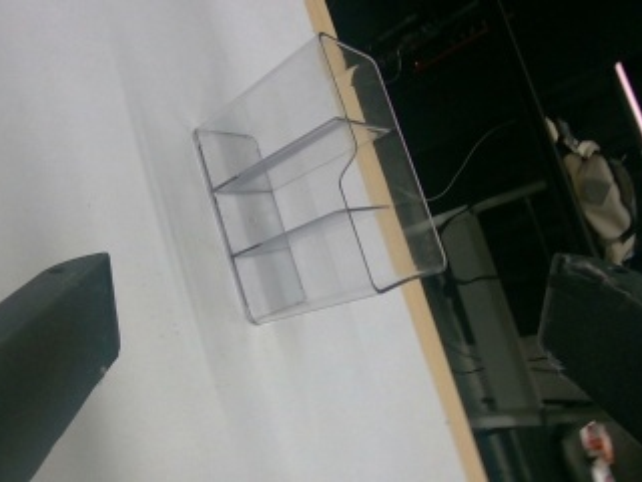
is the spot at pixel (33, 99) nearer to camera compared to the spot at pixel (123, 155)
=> Yes
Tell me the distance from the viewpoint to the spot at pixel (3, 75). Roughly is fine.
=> I'd estimate 178 mm.
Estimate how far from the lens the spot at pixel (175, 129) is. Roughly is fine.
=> Estimated at 249 mm.
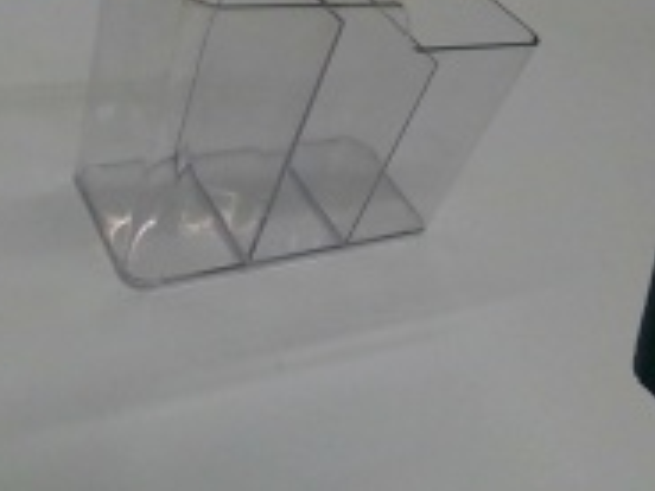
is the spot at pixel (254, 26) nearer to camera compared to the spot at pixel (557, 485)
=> Yes
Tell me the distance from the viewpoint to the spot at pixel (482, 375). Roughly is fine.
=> I'd estimate 265 mm.
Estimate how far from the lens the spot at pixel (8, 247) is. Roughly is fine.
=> Estimated at 234 mm.
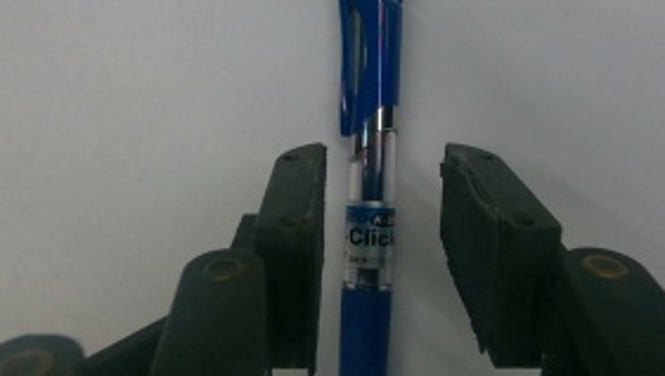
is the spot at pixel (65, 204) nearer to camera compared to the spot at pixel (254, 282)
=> No
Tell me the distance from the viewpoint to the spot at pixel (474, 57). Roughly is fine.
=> I'd estimate 127 mm.
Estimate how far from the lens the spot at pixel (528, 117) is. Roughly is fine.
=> Estimated at 125 mm.
